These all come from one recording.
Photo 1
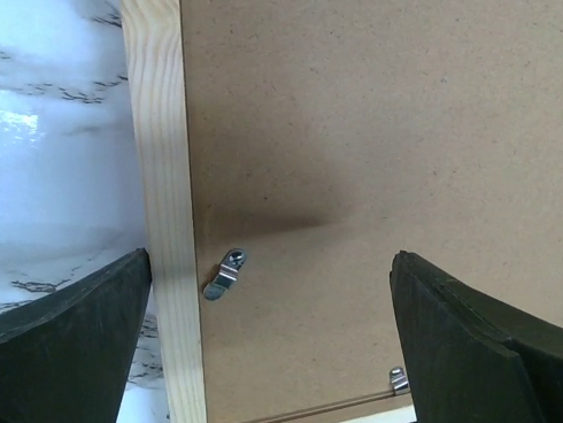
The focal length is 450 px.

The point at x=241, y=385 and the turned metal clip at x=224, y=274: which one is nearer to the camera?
turned metal clip at x=224, y=274
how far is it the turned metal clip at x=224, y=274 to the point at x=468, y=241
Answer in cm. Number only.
10.6
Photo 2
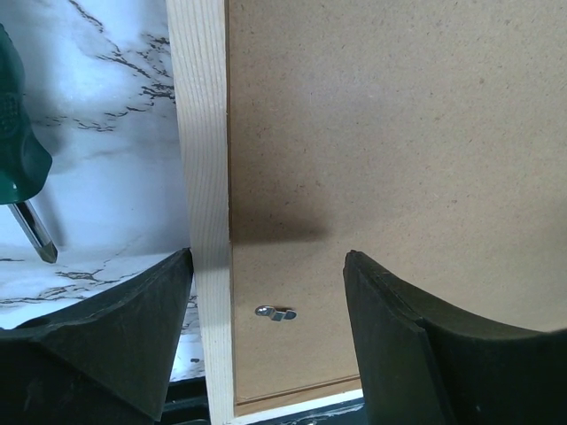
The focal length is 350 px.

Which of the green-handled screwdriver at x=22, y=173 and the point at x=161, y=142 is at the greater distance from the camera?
point at x=161, y=142
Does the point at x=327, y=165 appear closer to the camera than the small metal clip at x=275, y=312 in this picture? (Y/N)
Y.
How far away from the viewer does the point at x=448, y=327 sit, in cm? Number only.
6.9
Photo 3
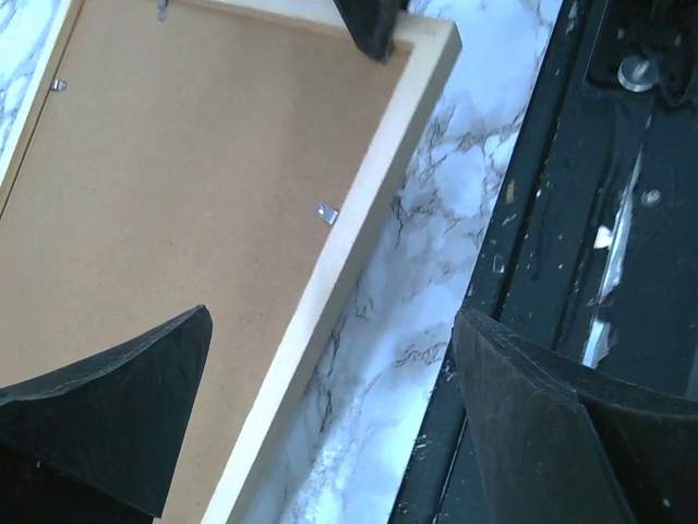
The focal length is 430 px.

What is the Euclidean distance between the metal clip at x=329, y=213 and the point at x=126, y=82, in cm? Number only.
18.8
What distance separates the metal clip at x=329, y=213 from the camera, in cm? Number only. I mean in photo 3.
22.1
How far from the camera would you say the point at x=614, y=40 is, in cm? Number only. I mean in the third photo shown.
32.8
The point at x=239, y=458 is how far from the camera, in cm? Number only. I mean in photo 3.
21.2
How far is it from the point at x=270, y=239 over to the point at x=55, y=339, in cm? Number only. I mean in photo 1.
9.0
